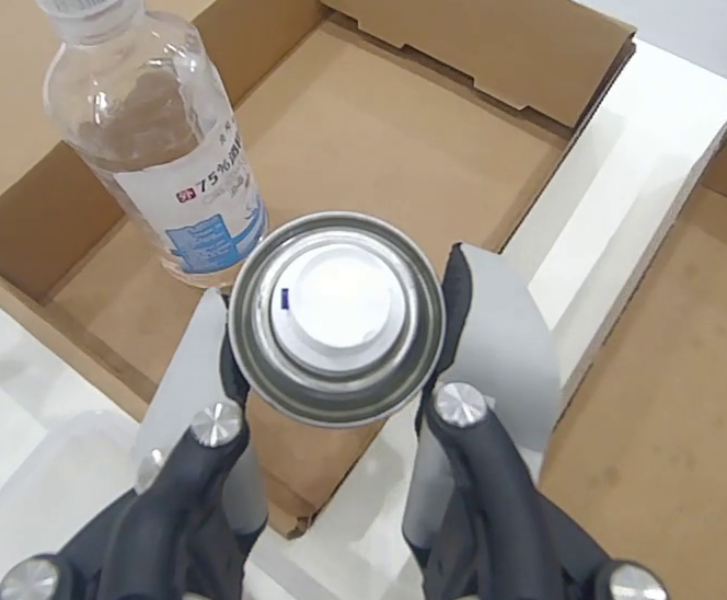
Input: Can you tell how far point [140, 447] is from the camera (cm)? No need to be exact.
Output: 9 cm
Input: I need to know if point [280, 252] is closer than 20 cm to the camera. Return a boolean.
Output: true
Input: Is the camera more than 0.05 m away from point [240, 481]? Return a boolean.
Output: true
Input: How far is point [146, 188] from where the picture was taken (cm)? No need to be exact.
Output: 20 cm
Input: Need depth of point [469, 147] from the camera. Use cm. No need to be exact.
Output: 34 cm
